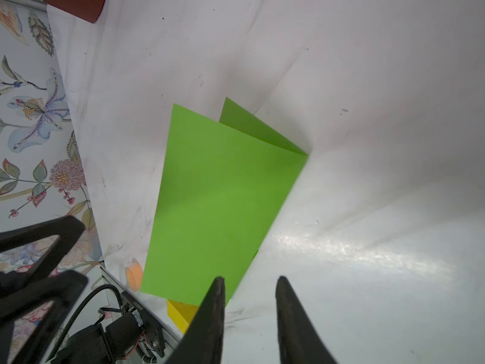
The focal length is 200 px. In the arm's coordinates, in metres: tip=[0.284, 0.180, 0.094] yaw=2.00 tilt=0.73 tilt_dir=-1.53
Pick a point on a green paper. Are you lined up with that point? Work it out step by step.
Green paper: at (232, 168)
Going straight down, the gripper lands at: (314, 223)
Gap right in the image: about -0.050 m
Gap up in the image: about 0.040 m
Image right, in the arm's axes = (cos(yaw), sin(yaw)) = (cos(2.00), sin(2.00)) = (-0.416, 0.909)
Image up, in the arm's axes = (-sin(yaw), cos(yaw)) = (-0.909, -0.416)
Move = gap right * image right + gap up * image up = -0.050 * (-0.416, 0.909) + 0.040 * (-0.909, -0.416) = (-0.016, -0.062) m
Target = tip + move = (0.284, 0.180) + (-0.016, -0.062) = (0.268, 0.118) m
Length of the move = sqrt((-0.016)^2 + (-0.062)^2) = 0.064 m
Lined up (within 0.02 m)? 0.064 >= 0.02, so no
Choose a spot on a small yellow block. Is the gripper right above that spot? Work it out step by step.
Small yellow block: at (181, 312)
Going straight down, the gripper lands at: (314, 223)
Gap right in the image: about -0.164 m
Gap up in the image: about -0.161 m
Image right, in the arm's axes = (cos(yaw), sin(yaw)) = (cos(2.00), sin(2.00)) = (-0.416, 0.909)
Image up, in the arm's axes = (-sin(yaw), cos(yaw)) = (-0.909, -0.416)
Move = gap right * image right + gap up * image up = -0.164 * (-0.416, 0.909) + (-0.161) * (-0.909, -0.416) = (0.215, -0.082) m
Target = tip + move = (0.284, 0.180) + (0.215, -0.082) = (0.499, 0.098) m
Length of the move = sqrt(0.215^2 + (-0.082)^2) = 0.230 m
Lined up (within 0.02 m)? 0.230 >= 0.02, so no
